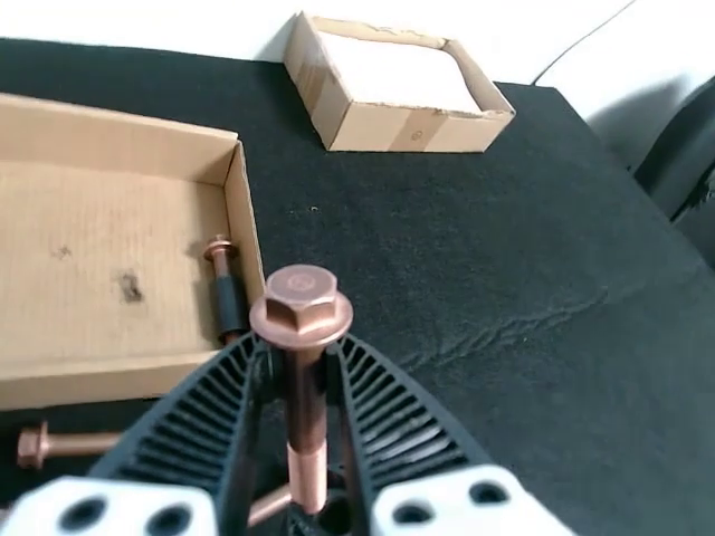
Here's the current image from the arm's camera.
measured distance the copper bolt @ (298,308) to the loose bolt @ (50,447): 19 cm.
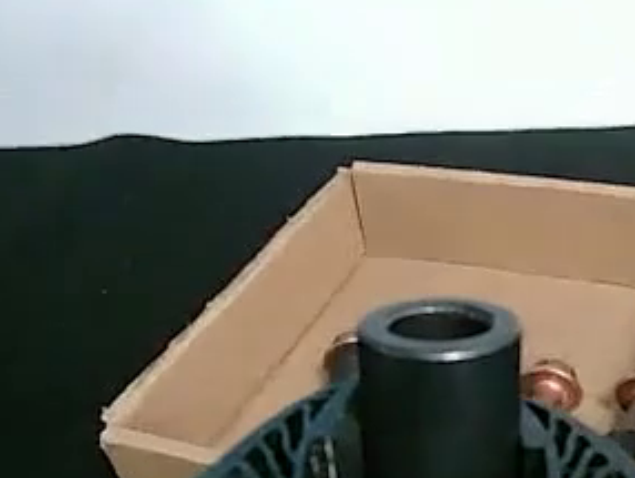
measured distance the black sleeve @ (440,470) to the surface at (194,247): 35 cm.
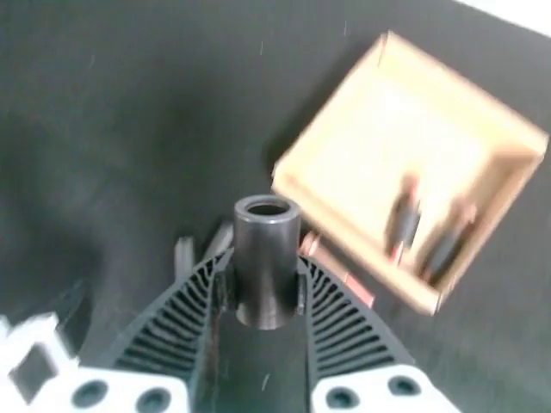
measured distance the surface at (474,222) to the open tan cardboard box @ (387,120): 11 cm.
